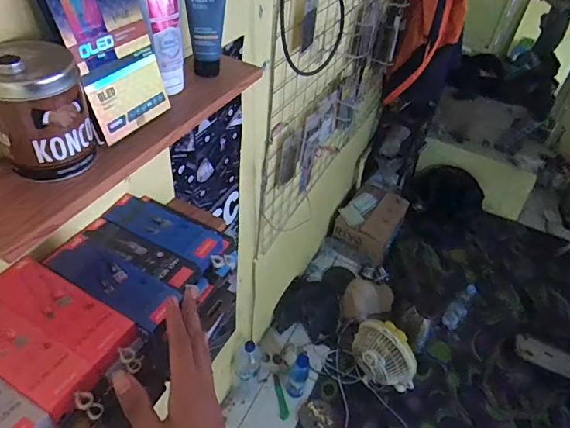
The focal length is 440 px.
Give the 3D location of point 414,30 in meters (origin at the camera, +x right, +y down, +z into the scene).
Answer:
(0.490, -0.692, 1.654)

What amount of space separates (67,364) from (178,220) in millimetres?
229

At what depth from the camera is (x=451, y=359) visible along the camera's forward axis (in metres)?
1.767

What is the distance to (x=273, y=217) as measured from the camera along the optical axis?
125.8 centimetres

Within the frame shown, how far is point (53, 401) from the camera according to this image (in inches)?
14.72

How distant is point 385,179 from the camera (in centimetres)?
248.9

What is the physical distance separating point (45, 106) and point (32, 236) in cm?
10.4

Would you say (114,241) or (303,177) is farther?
(303,177)

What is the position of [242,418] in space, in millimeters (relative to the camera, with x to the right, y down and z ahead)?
(-147, 697, 1495)

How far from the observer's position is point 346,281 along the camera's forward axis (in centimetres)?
209.2

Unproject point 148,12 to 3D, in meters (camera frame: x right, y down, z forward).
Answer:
(-0.141, -0.207, 0.451)

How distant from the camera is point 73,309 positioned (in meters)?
0.428

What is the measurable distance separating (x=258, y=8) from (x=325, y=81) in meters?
0.491

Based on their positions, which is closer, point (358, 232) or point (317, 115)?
point (317, 115)

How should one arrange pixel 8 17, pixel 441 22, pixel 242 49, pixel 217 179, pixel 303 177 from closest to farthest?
pixel 8 17
pixel 242 49
pixel 217 179
pixel 303 177
pixel 441 22

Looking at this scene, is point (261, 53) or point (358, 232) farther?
point (358, 232)

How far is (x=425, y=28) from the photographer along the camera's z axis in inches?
63.36

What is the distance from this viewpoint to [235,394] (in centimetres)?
153.3

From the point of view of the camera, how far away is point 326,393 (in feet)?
5.230

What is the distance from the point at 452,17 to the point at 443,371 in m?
1.338

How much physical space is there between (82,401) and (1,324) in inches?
4.17

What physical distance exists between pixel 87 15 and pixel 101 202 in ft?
0.822

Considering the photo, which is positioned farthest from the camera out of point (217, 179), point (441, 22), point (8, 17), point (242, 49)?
point (441, 22)
